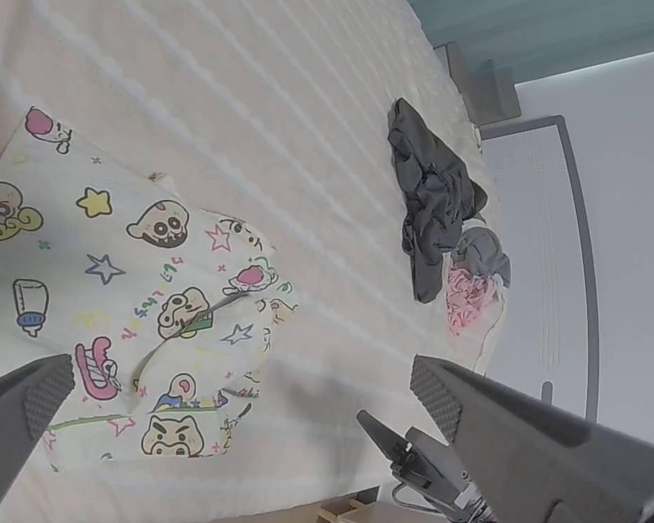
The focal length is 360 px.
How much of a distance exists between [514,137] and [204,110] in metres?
1.778

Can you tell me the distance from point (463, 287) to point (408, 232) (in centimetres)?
38.3

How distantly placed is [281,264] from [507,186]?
1.528 m

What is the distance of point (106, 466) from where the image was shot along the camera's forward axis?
0.244 m

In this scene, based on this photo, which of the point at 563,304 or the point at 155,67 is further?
the point at 563,304

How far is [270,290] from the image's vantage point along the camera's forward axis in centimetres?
34.9

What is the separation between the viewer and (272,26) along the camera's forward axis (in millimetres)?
441

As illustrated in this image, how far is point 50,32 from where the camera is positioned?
0.631 feet

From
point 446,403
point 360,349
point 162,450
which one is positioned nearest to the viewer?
point 446,403

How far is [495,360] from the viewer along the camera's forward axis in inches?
55.47

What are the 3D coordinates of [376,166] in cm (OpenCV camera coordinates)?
(10.0, -18.1, 69.5)

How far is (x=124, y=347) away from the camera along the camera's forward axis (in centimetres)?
23.9

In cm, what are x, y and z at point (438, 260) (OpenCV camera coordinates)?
(23.6, 0.3, 77.7)

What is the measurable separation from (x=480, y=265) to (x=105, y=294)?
1071mm

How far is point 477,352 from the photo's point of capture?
4.280ft

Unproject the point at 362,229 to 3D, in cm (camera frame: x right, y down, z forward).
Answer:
(6.1, -5.3, 62.3)

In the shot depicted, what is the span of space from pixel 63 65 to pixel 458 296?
106.8 centimetres

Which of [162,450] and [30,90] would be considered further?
[162,450]

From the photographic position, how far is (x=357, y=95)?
65.1 cm

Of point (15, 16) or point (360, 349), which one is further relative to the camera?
point (360, 349)

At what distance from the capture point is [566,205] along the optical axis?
1454mm

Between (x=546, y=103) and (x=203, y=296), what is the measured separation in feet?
6.639

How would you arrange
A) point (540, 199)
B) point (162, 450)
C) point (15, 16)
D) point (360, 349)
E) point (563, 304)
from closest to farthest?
1. point (15, 16)
2. point (162, 450)
3. point (360, 349)
4. point (563, 304)
5. point (540, 199)
